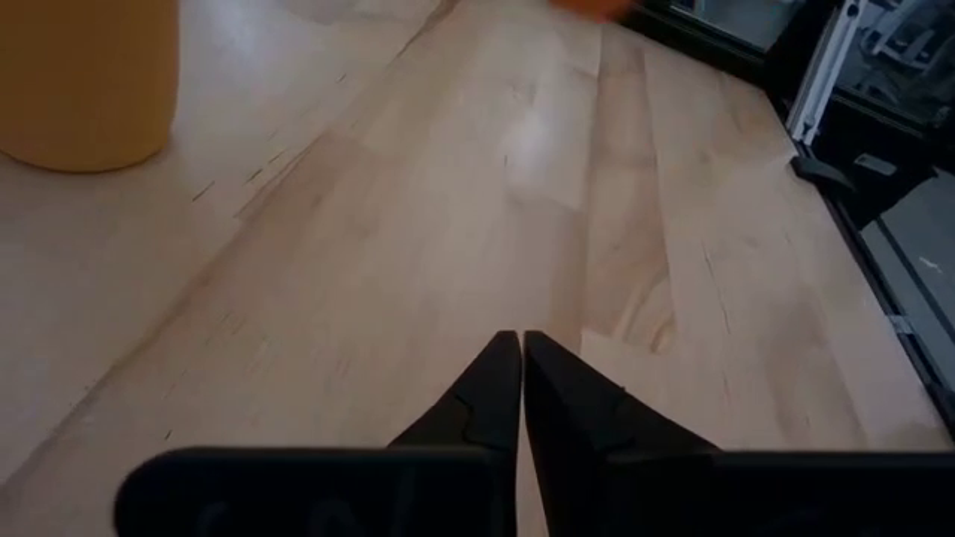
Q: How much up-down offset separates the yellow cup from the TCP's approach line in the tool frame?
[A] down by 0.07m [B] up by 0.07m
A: B
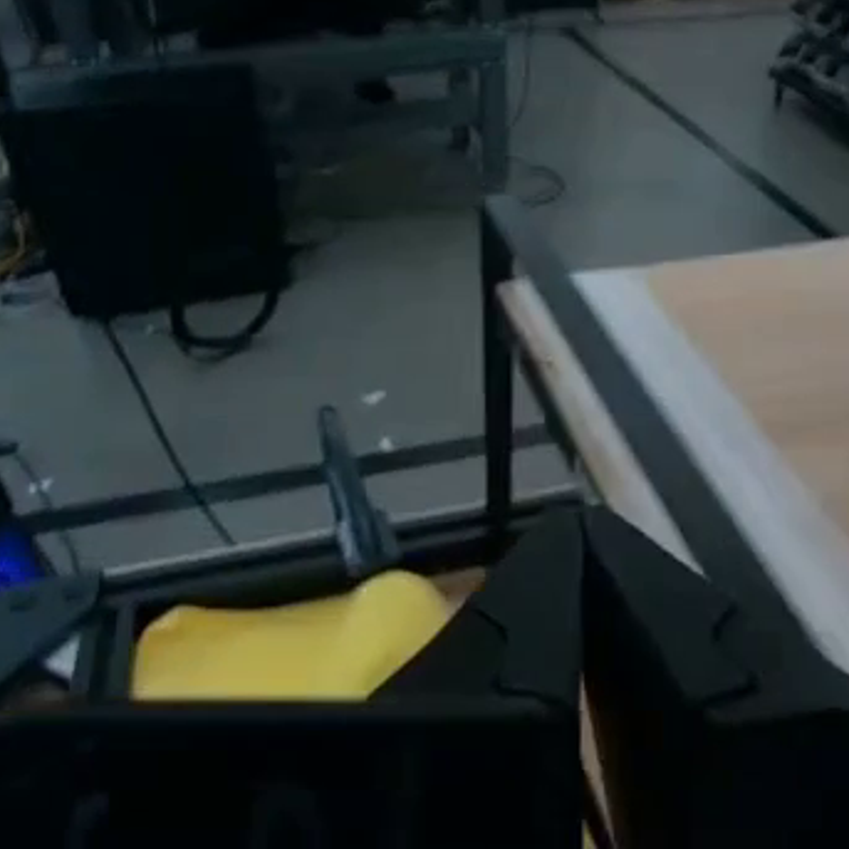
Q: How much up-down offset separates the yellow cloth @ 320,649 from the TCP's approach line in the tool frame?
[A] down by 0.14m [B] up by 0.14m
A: A
